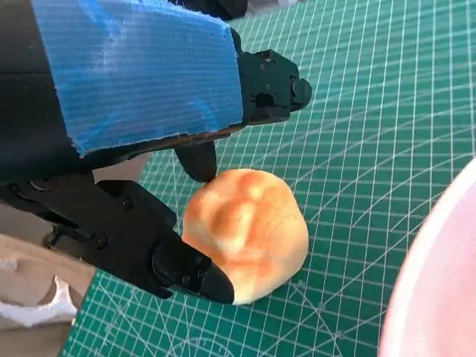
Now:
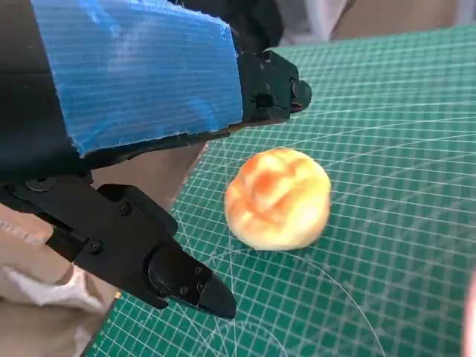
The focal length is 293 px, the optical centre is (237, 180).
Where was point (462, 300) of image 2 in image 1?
hidden
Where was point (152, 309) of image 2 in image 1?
[107, 333]
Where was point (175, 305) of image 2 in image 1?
[130, 326]
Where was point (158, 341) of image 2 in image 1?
out of view
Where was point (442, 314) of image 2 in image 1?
hidden
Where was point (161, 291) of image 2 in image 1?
on the gripper
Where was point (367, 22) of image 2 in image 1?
out of view
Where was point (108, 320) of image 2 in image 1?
[64, 352]
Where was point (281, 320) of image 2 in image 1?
[236, 332]
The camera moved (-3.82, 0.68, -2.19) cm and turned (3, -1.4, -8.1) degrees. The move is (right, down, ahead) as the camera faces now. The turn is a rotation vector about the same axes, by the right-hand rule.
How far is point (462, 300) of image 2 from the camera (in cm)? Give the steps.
In image 1: hidden, so can't triangulate
Depth by eye ≈ 15.6 cm
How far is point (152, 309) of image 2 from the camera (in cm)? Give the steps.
In image 1: (107, 333)
Lens distortion: small
Corrected for the turn = (107, 333) rotated by (-3, 1.4, 8.1) degrees = (90, 331)
Disparity in x = 90 − 152 = -62 px
Pixels from centre = 90 − 237 = -147 px
Depth = (focal length × move right − pixels from centre × move ahead) / disparity = (293 × (-3.82) − (-147) × (-2.19)) / (-62) = (-1119.26 − 321.93) / (-62) = -1441.19 / (-62) = 23.2 cm
